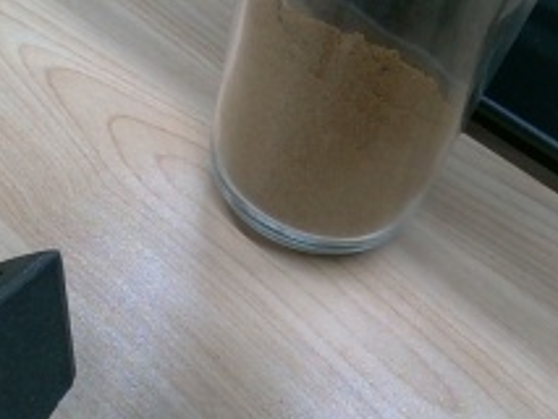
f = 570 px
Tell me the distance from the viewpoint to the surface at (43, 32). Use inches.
about 6.7 inches

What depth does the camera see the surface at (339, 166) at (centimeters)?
about 10.8 centimeters

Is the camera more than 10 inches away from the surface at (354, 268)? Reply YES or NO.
NO

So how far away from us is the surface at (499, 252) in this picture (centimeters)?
about 14.4 centimeters

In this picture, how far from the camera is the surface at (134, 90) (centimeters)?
about 15.9 centimeters

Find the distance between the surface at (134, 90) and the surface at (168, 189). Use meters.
about 0.040 meters

